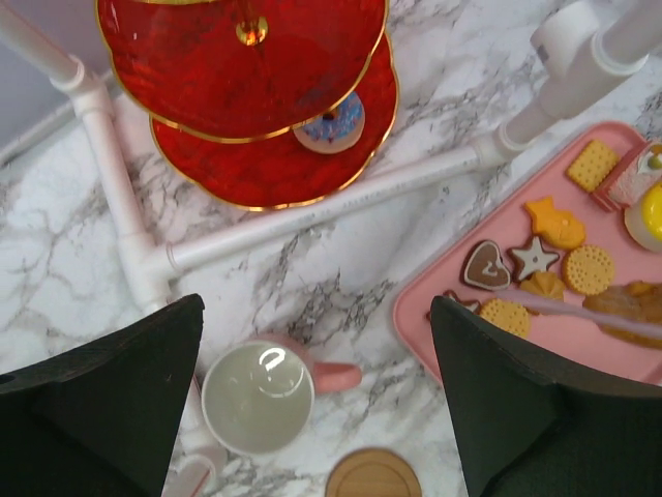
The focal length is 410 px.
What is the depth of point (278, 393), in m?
0.383
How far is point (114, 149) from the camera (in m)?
0.390
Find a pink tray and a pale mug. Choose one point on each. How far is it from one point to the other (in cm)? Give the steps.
Pink tray: pixel (575, 339), depth ~ 38.8 cm
Pale mug: pixel (261, 387), depth ~ 38.5 cm
Difference across the image ~ 30.6 cm
Depth difference = 38.8 - 38.5 = 0.3 cm
Straight-line distance = sqrt(difference across the image**2 + depth difference**2) = sqrt(30.6**2 + 0.3**2) = 30.6 cm
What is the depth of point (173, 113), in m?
0.275
